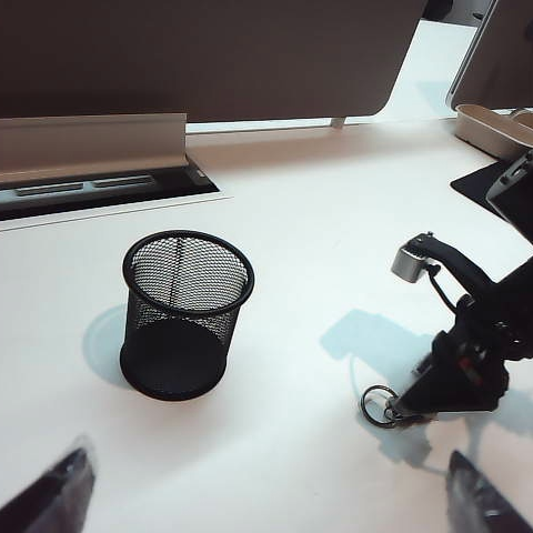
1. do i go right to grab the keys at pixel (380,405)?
yes
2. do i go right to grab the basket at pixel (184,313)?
no
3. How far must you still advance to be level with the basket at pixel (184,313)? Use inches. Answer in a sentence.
Along the tool axis, the basket at pixel (184,313) sits beyond the tool tip by 8.1 inches.
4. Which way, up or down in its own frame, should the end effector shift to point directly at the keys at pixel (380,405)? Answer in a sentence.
In the gripper's own frame, pointing straight at the keys at pixel (380,405) requires the gripper to move down.
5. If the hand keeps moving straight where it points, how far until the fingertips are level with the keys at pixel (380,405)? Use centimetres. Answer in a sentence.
Ignoring sideways offset, the keys at pixel (380,405) is ahead of the fingertips along the gripper's axis by 25.8 centimetres.
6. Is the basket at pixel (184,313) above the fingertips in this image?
Yes.
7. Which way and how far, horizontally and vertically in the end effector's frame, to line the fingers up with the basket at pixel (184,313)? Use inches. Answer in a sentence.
The in-plane displacement from the gripper axis to the basket at pixel (184,313) amounts to 3.0 inches left and 4.1 inches down.
